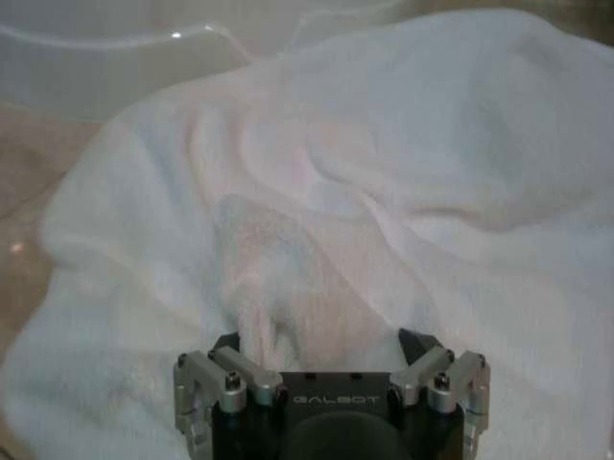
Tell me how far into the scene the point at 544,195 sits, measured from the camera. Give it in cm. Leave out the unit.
31.5
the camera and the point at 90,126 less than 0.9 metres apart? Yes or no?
yes
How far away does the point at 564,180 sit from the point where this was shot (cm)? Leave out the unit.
32.0
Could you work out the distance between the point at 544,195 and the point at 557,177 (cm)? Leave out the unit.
2.3
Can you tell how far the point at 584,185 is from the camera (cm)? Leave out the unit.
31.9
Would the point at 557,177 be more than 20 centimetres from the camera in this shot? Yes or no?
yes
